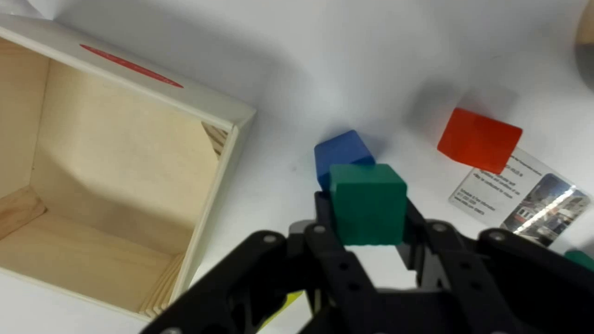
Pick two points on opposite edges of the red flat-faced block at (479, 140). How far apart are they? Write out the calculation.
Real size ≈ 2.9 cm
Edges: (470, 166), (487, 117)
Size in the image = √((487 - 470)² + (166 - 117)²) = 52 px
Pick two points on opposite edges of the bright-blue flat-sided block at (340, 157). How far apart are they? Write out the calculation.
Real size ≈ 3.1 cm
Edges: (316, 172), (364, 143)
Size in the image = √((364 - 316)² + (172 - 143)²) = 56 px
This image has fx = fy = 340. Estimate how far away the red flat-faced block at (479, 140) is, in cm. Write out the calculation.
Distance from the camera = focal length · real size / size in the image = 340 · 2.9 / 52 = 19.0 cm
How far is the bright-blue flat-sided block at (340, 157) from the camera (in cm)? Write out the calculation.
Distance from the camera = focal length · real size / size in the image = 340 · 3.1 / 56 = 18.8 cm
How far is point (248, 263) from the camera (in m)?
0.106
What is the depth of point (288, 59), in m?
0.208
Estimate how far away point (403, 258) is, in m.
0.147
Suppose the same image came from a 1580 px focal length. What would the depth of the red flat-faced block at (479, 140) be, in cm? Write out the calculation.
Distance from the camera = focal length · real size / size in the image = 1580 · 2.9 / 52 = 88.1 cm
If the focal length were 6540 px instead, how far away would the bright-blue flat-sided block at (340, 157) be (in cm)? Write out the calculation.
Distance from the camera = focal length · real size / size in the image = 6540 · 3.1 / 56 = 362.0 cm
